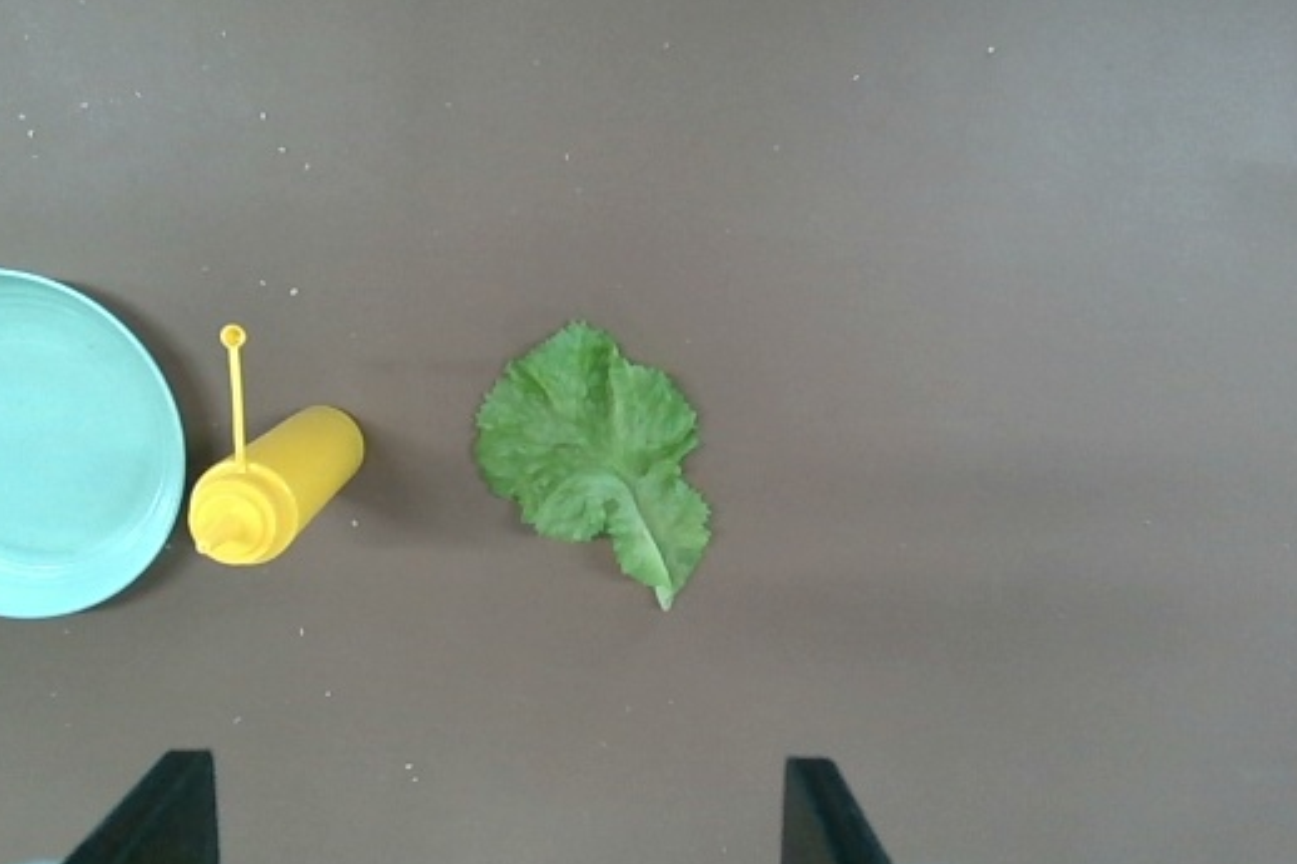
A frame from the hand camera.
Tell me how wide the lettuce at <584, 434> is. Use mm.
145 mm
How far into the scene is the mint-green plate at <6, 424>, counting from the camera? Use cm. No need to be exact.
55 cm
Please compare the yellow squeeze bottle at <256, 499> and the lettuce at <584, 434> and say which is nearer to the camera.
The yellow squeeze bottle
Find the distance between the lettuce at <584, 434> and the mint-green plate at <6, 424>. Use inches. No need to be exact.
13 in
